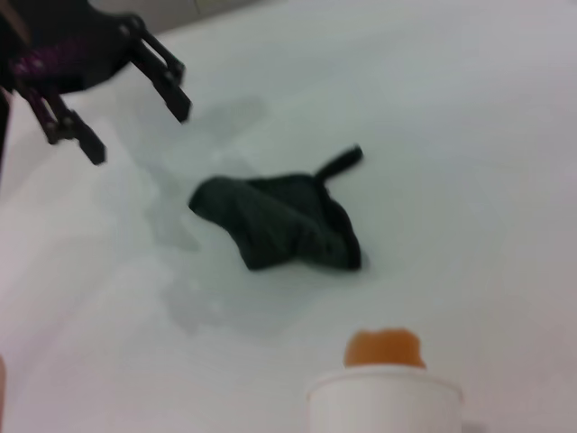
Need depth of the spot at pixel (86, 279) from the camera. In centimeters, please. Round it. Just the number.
39
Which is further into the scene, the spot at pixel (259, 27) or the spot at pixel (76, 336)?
spot at pixel (259, 27)
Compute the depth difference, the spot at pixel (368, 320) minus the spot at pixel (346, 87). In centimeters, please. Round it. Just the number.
-19
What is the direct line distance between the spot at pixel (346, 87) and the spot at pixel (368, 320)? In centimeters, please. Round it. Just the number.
27
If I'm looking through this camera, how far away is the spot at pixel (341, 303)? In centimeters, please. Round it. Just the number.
34
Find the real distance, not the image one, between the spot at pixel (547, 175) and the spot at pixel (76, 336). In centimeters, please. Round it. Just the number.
34
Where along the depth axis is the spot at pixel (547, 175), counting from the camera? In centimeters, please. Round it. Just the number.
39
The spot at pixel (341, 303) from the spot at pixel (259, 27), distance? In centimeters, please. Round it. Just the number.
41
